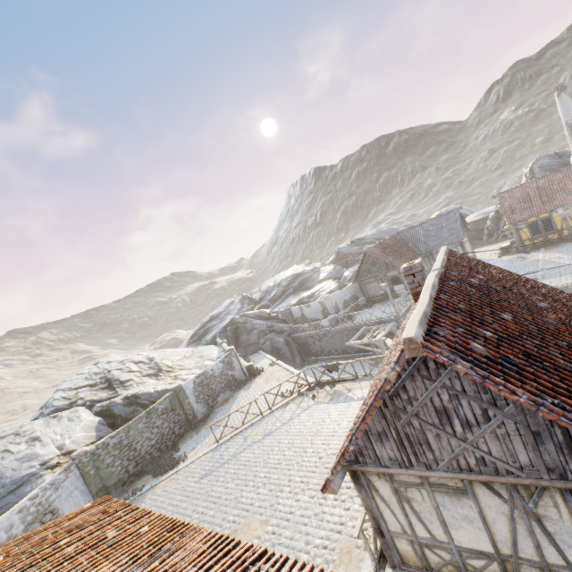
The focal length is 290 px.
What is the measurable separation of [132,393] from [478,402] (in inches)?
906

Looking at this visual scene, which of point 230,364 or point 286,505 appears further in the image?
point 230,364

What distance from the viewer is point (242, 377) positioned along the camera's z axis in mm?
25156

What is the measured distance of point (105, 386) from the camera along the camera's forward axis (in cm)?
2523

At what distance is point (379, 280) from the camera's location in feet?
102

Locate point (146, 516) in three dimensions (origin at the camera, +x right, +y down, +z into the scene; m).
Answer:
(-3.82, 6.28, 7.81)

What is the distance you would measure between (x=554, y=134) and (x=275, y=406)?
94.3 meters

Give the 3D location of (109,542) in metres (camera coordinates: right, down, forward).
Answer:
(-4.22, 6.12, 6.83)

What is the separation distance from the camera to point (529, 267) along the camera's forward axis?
73.0 feet

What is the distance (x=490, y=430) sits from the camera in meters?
4.66

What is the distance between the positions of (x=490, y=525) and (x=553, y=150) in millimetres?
88223

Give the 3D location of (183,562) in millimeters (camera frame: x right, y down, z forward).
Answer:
(-1960, 5297, 5477)

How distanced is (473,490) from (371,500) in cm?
235

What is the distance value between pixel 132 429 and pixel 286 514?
12.2 m

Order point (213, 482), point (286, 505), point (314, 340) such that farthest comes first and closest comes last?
1. point (314, 340)
2. point (213, 482)
3. point (286, 505)

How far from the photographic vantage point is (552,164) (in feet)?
99.0

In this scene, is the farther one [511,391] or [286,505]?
[286,505]

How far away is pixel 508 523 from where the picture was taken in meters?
5.23

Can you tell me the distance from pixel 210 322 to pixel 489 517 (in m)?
41.1

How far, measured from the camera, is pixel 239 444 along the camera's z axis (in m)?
15.6

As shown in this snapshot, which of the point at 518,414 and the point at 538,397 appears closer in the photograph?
the point at 538,397

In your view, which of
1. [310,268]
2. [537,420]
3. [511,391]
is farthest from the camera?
[310,268]

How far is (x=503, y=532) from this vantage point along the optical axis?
5328 millimetres
